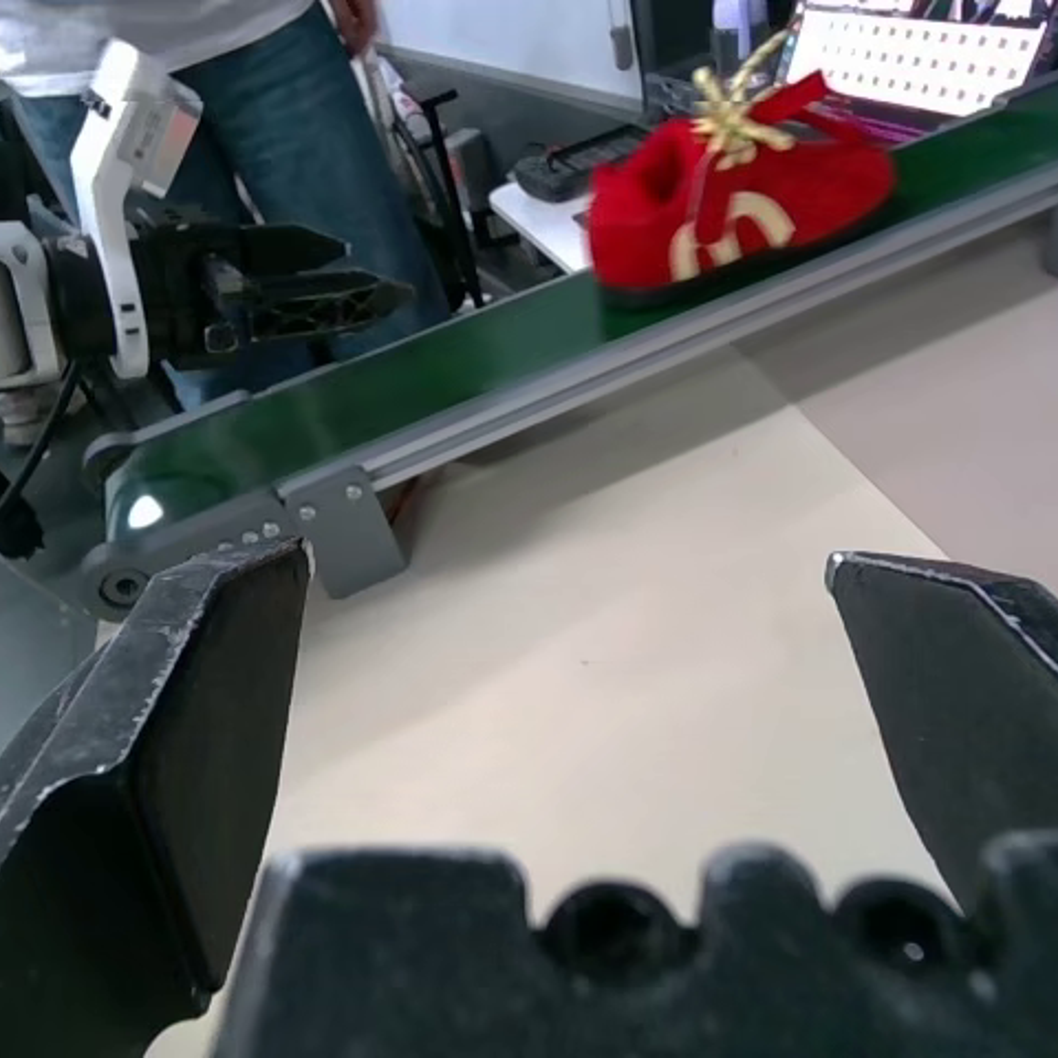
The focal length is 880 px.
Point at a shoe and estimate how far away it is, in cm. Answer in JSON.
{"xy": [721, 192], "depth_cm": 41.5}
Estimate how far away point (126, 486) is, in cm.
41.3
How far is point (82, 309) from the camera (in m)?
0.363
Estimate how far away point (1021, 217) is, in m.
0.460
